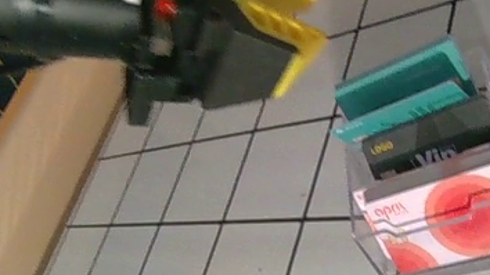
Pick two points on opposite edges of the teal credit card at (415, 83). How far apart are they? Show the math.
Physical span ≈ 8.3 cm
Edges: (345, 114), (462, 64)
Span in the image = sqrt((462 - 345)^2 + (114 - 64)^2) = 127 px
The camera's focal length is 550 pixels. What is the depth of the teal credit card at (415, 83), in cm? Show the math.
Distance from the camera = focal length * physical span / span in the image = 550 * 8.3 / 127 = 35.9 cm
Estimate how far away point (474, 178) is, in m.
0.302
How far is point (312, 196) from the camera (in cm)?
45.2
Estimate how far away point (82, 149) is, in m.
0.815
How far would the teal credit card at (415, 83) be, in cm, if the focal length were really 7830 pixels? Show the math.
Distance from the camera = focal length * physical span / span in the image = 7830 * 8.3 / 127 = 511.7 cm
